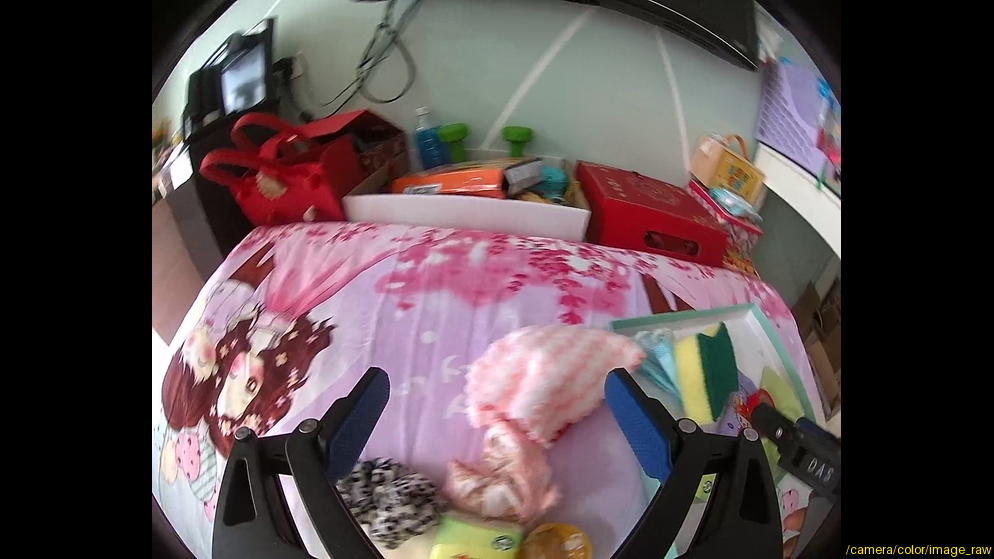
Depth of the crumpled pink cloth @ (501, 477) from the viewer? approx. 13.5 centimeters
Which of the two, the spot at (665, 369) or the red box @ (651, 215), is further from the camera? the red box @ (651, 215)
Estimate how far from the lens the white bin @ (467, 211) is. approx. 38.1 centimeters
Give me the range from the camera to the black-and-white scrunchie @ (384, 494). approx. 11.8 centimeters
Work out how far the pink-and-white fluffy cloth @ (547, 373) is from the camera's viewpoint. approx. 15.4 centimeters
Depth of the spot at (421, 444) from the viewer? approx. 16.8 centimeters
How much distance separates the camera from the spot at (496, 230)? approx. 39.4 centimeters
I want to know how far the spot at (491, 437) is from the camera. approx. 15.6 centimeters
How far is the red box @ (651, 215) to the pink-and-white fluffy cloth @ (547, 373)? approx. 40.6 centimeters
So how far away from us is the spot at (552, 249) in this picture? approx. 35.0 centimeters
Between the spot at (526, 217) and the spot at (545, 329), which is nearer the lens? the spot at (545, 329)
